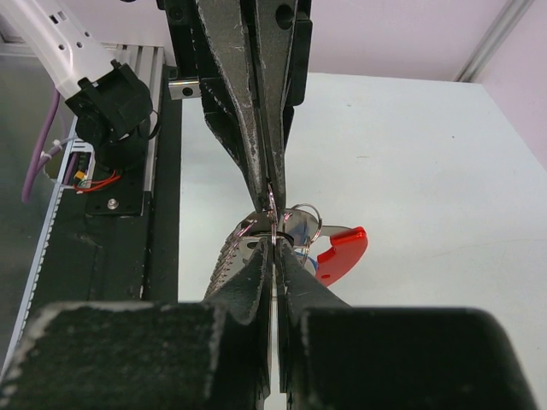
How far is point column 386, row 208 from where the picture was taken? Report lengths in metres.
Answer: 0.550
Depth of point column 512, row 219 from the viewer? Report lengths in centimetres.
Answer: 58.1
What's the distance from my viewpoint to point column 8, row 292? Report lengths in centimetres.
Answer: 38.0
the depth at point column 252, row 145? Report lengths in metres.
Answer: 0.149
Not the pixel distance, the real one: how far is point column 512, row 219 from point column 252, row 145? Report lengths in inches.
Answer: 23.9
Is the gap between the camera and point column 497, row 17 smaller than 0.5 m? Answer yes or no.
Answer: no
